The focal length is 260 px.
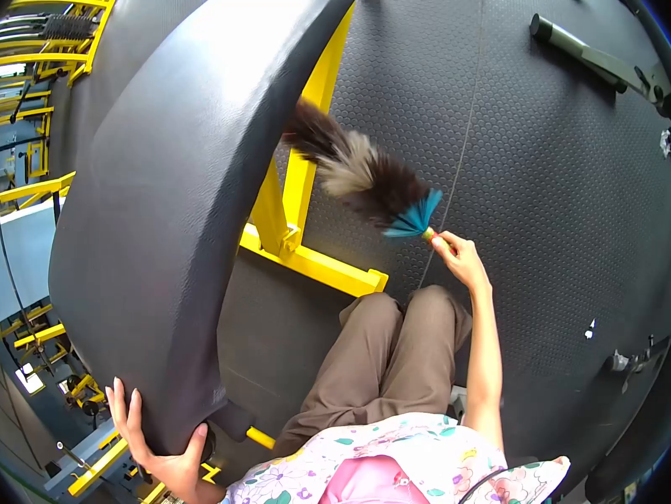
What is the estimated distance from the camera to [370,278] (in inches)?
30.32

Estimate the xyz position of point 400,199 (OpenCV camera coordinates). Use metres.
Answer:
(0.098, -0.077, 0.374)

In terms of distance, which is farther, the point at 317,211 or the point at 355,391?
the point at 317,211

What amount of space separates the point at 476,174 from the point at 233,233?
25.96 inches

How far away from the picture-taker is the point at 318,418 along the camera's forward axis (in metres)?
0.432

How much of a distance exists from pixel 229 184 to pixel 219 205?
18mm

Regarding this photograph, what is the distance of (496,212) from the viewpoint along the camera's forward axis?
2.047 ft

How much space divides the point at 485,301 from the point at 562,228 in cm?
53.2

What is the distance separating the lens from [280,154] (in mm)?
771

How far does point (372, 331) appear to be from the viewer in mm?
469

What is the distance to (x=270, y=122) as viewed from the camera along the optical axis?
0.651 feet

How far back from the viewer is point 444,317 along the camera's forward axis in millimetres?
412

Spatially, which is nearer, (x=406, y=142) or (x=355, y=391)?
(x=355, y=391)

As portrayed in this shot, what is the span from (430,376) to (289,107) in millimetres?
434

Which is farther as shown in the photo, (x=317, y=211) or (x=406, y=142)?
(x=317, y=211)

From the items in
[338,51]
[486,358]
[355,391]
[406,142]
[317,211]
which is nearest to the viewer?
[486,358]

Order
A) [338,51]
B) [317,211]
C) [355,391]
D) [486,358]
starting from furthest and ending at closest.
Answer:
[317,211] > [338,51] > [355,391] > [486,358]

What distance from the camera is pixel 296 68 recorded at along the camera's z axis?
20.5 centimetres

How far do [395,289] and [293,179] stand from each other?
0.453 metres

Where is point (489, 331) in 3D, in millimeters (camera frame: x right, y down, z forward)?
(249, 129, 350)

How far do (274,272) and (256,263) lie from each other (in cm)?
7.7

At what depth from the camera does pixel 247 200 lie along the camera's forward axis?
20.6 centimetres

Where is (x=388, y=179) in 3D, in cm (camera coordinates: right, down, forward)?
(8.0, -10.9, 37.5)
